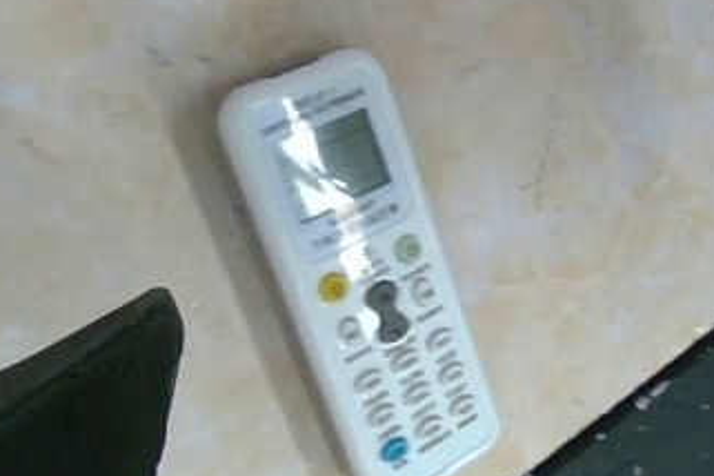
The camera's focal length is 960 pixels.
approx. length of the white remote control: 12.8 cm
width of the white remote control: 4.7 cm
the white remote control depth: 25.9 cm
